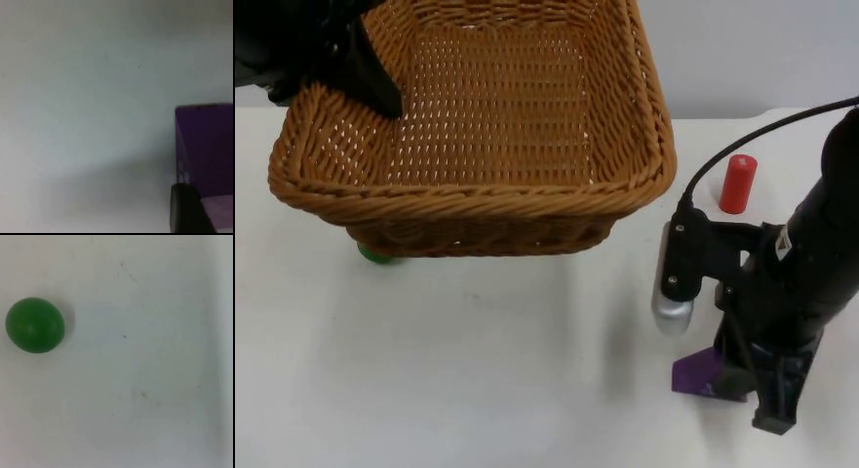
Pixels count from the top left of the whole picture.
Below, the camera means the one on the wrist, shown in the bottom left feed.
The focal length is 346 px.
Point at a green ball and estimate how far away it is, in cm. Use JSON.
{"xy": [35, 325], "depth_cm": 26.3}
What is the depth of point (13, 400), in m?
0.288
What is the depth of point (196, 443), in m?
0.355
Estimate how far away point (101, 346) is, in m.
0.322
